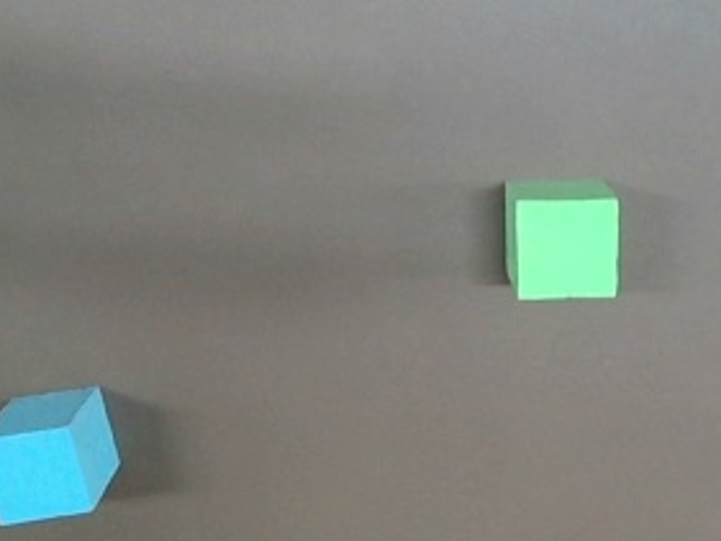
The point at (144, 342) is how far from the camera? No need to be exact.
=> About 664 mm.
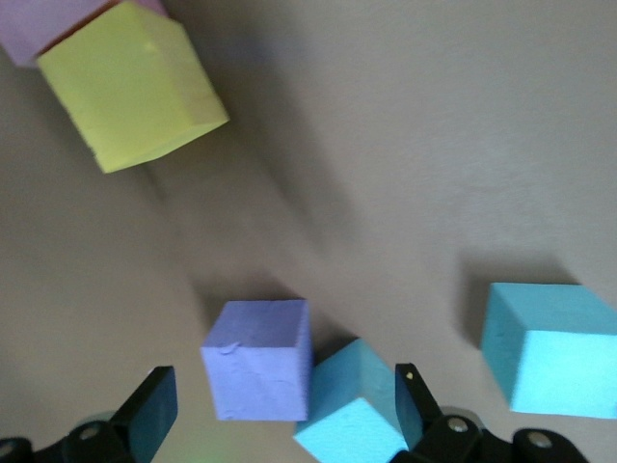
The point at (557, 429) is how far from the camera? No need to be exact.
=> About 293 mm.
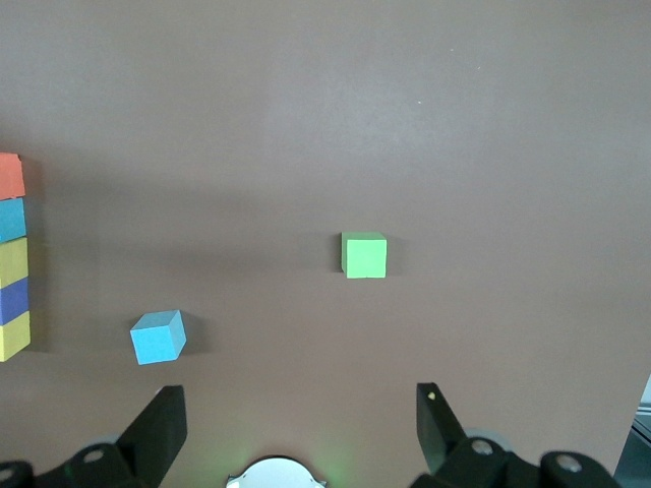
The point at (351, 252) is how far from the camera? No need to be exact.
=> About 582 mm.
